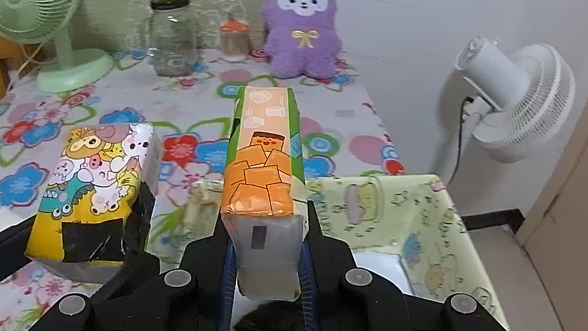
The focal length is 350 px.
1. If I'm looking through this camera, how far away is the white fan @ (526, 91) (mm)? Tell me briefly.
The range from the camera to the white fan @ (526, 91) is 560 millimeters.
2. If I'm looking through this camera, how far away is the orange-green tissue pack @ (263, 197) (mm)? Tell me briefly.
The range from the camera to the orange-green tissue pack @ (263, 197) is 94 millimeters.
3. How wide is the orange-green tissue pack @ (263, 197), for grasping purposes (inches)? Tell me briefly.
Side to side, the width of the orange-green tissue pack @ (263, 197) is about 0.9 inches.
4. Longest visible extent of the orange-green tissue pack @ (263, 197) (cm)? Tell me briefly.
At full length, the orange-green tissue pack @ (263, 197) measures close to 8.4 centimeters.
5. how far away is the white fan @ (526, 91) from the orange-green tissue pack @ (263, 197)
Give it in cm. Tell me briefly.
The distance of the orange-green tissue pack @ (263, 197) from the white fan @ (526, 91) is about 72.1 centimeters.
